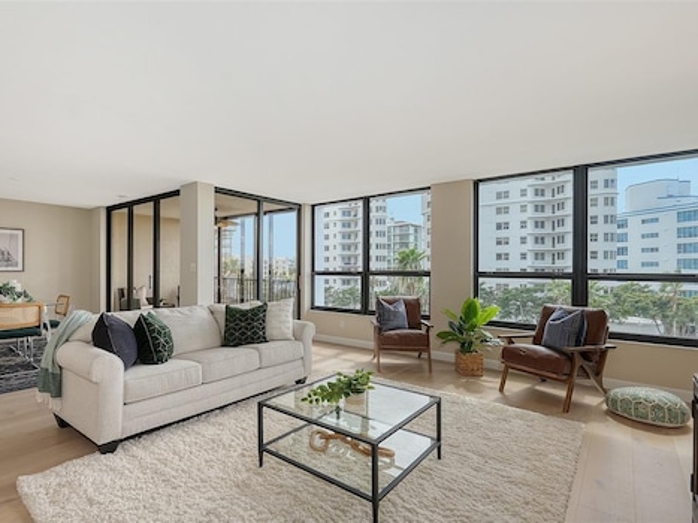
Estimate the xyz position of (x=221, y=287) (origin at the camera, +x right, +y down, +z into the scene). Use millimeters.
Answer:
(-1941, 395, 5702)

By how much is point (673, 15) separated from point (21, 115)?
4.05 m

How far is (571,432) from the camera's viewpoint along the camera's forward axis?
9.98ft

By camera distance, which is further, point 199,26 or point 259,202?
point 259,202

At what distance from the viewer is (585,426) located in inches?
126

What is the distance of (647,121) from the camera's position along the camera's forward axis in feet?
10.7

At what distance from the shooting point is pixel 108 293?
6903 millimetres

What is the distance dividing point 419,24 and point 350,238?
4692 mm

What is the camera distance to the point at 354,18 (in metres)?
1.82

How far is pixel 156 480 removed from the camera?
83.7 inches

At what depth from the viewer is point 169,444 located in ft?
8.35

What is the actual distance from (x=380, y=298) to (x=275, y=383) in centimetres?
206

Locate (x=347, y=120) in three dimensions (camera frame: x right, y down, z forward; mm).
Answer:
(-26, -1109, 3049)

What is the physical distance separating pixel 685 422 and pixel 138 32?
15.0ft

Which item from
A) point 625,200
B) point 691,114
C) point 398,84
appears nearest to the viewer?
point 398,84

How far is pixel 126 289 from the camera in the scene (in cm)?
658

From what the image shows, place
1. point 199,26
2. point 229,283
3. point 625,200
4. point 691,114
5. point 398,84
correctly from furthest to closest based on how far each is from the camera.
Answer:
point 229,283
point 625,200
point 691,114
point 398,84
point 199,26

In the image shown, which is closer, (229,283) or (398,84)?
(398,84)

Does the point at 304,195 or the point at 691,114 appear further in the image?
the point at 304,195

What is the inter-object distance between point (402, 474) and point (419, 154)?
9.79 feet

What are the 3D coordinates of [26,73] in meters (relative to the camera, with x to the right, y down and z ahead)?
(-1.94, -1.12, 2.15)

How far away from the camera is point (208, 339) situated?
11.6 feet

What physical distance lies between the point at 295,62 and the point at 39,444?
302 cm
